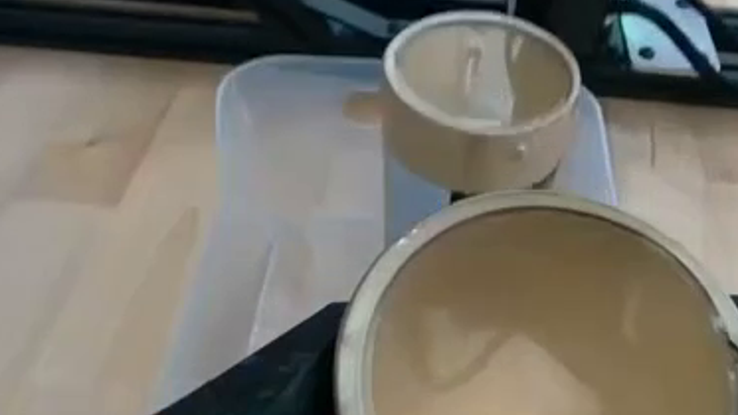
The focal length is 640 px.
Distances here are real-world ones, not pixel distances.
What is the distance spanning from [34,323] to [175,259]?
0.058 metres

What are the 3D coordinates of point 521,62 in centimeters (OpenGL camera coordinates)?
(4.9, 4.6, -20.2)

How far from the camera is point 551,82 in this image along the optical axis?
0.195 metres

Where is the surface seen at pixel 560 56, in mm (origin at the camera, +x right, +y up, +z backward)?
(60, 47, -196)

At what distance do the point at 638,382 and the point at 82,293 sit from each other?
0.845 ft

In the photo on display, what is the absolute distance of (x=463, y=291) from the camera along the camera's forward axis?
0.307ft

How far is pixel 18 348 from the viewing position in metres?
0.273

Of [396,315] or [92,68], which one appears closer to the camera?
[396,315]

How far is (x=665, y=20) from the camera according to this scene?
0.329 metres

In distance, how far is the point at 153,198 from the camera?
0.323 m

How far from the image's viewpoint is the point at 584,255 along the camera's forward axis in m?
0.094

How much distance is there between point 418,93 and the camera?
0.661ft

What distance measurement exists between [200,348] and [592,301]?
0.206 meters

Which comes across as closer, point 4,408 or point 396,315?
point 396,315

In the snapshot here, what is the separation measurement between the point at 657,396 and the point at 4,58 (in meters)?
0.418

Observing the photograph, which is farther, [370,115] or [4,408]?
[370,115]

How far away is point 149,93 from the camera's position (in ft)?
1.238

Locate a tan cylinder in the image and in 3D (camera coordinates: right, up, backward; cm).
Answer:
(539, 380), at (2.3, -2.4, -8.6)

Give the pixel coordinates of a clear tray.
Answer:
(264,212)
